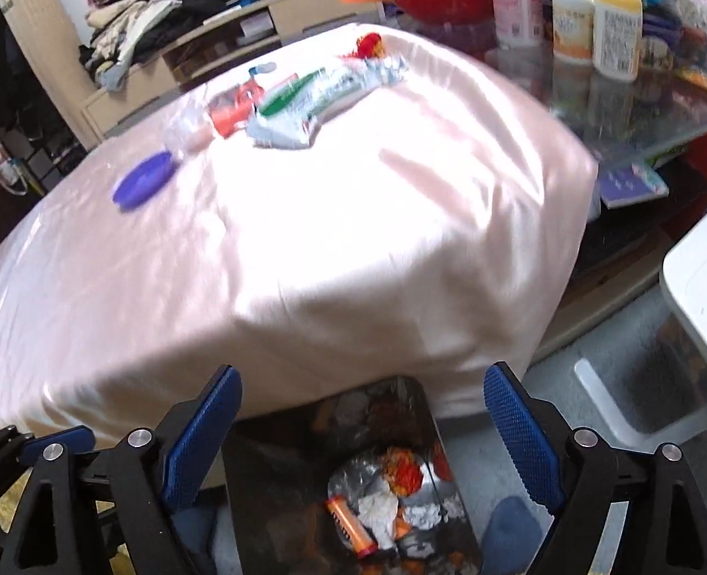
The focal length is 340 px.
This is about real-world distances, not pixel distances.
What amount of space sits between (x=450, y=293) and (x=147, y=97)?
1.66 metres

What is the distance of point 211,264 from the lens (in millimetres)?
186

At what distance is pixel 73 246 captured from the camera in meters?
0.27

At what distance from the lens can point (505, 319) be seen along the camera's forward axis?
207 millimetres

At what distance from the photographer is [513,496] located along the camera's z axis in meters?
0.37

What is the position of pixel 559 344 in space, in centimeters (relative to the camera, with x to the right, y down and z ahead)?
(31.8, 9.0, 45.5)

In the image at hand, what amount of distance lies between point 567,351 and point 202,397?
0.53 m

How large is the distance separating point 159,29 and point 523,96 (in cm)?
165.3

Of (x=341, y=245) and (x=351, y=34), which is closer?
(x=341, y=245)

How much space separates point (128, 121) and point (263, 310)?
167.4cm

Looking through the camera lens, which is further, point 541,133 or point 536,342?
point 536,342

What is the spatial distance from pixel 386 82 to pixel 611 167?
0.30 metres

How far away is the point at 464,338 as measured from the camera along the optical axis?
221mm

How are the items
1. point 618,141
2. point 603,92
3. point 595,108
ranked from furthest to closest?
point 618,141, point 595,108, point 603,92

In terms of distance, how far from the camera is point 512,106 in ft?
0.59

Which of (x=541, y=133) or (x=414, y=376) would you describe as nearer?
(x=541, y=133)

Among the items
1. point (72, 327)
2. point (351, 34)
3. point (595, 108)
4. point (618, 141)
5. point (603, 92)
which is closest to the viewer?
point (72, 327)

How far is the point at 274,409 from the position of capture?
0.27 m

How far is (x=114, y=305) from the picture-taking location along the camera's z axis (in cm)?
19.2

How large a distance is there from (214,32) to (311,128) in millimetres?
1553

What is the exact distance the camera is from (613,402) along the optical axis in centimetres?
38.5

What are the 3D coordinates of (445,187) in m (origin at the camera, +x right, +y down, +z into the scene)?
(0.048, -0.052, 0.169)

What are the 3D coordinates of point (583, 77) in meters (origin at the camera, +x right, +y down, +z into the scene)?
(0.252, -0.229, 0.259)
